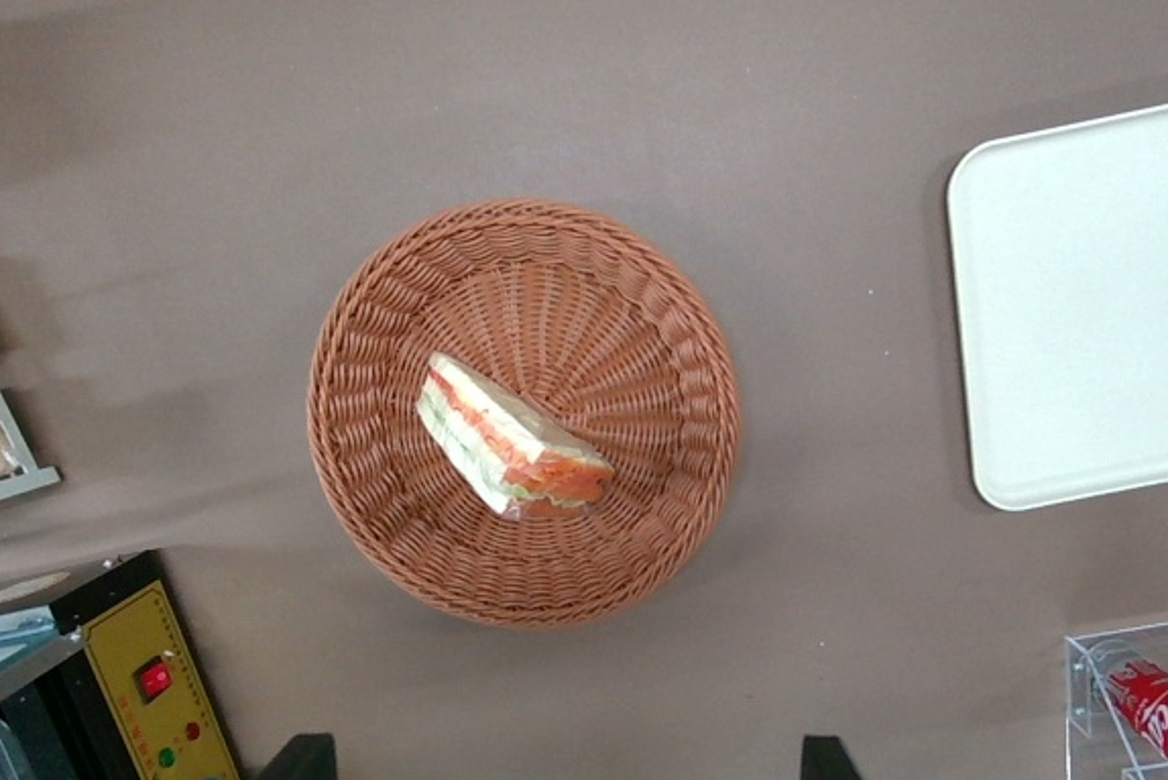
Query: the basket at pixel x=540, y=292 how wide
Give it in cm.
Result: 29.0cm
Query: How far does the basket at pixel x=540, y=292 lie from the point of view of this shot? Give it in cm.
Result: 55.7cm
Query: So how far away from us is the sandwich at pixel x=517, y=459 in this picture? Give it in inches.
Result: 18.6in
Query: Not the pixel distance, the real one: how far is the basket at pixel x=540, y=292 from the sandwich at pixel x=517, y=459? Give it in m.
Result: 0.148m
